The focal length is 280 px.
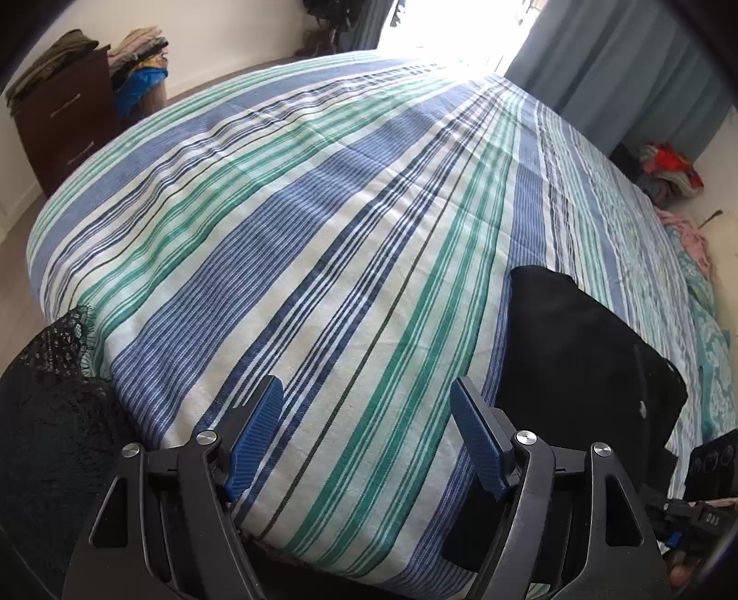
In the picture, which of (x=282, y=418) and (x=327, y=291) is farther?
(x=327, y=291)

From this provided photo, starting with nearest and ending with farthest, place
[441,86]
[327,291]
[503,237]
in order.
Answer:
[327,291] < [503,237] < [441,86]

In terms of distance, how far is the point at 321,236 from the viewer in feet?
0.665

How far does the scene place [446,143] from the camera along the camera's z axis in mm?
348

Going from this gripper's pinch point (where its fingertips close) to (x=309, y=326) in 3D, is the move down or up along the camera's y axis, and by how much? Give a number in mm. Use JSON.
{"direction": "up", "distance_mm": 22}

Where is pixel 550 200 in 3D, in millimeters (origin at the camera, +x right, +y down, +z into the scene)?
(300, -170, 368)

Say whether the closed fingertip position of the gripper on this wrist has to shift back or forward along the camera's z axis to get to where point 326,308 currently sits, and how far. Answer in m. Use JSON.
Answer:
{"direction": "forward", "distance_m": 0.044}

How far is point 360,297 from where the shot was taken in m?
0.185

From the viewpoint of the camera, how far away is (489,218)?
28.0 cm

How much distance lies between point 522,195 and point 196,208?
0.393m

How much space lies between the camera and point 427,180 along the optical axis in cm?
28.6

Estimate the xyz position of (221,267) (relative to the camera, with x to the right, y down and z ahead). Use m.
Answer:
(-0.096, -0.025, 0.170)

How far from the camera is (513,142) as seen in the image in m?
0.456

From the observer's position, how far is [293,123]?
0.280 metres

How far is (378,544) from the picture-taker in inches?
4.37

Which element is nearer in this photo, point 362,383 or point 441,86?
point 362,383

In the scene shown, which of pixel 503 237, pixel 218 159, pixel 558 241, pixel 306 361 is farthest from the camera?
pixel 558 241

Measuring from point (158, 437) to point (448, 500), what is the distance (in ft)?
0.547

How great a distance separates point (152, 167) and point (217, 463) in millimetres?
286

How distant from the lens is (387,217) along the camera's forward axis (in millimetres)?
233

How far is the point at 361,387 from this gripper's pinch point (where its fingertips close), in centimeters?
2.6

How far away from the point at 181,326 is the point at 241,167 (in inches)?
6.26

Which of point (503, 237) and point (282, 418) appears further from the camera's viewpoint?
point (503, 237)

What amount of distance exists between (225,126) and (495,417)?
36.0 centimetres

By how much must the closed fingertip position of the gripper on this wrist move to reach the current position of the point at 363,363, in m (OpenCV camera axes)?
(-0.001, -0.001, 0.032)

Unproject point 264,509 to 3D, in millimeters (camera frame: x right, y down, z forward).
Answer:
(-52, 104, 111)
